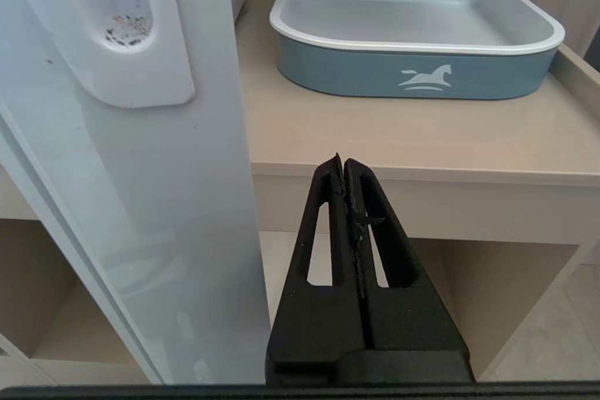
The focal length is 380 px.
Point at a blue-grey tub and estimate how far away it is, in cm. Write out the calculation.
Pixel: (445, 59)
Opposite edges: (280, 40), (562, 40)
Size in the image = 562 - 280 = 282 px
Real size ≈ 30.4 cm
Distance = focal length * real size / size in the image = 380 * 30.4 / 282 = 41.0 cm
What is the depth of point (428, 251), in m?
0.87
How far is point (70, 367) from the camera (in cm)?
70.1
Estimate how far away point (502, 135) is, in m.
0.37
